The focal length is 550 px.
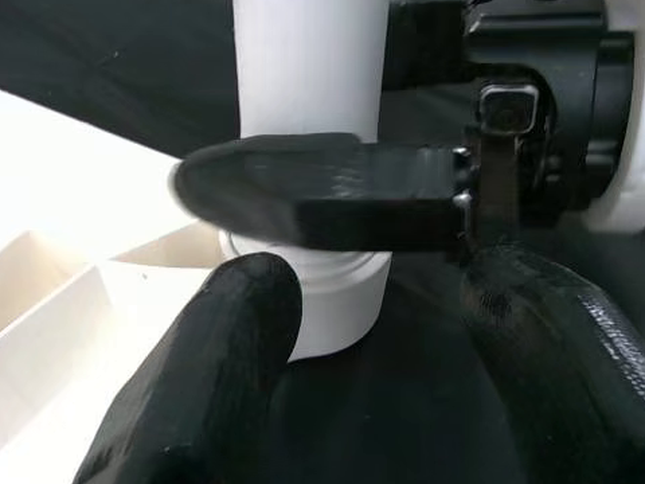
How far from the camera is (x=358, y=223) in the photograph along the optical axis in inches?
4.50

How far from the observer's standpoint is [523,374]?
75mm

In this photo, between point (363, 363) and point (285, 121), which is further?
point (363, 363)

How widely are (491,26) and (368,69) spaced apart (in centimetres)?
3.3

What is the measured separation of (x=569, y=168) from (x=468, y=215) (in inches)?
0.99

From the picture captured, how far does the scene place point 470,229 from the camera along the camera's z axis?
11.2 cm

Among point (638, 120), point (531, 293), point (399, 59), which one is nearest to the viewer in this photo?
point (531, 293)

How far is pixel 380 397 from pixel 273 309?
126mm

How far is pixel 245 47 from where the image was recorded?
0.139 m

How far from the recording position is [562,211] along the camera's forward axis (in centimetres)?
12.5

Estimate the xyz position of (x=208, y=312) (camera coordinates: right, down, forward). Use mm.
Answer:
(-15, 10, 75)

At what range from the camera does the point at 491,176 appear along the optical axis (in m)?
0.110

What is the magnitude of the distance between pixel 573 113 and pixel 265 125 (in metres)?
0.074

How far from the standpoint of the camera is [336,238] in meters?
0.116

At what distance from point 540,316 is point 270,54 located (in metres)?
0.092

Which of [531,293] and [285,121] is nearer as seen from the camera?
[531,293]

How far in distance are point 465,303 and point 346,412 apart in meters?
0.111

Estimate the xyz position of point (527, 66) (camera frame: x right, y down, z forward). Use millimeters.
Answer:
(42, -36, 112)

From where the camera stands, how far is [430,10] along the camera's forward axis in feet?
0.476

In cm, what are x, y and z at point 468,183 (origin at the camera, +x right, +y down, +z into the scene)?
(3.0, -1.2, 11.2)

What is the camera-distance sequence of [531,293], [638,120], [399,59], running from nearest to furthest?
[531,293], [638,120], [399,59]

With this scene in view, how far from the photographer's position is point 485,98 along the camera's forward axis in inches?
4.37
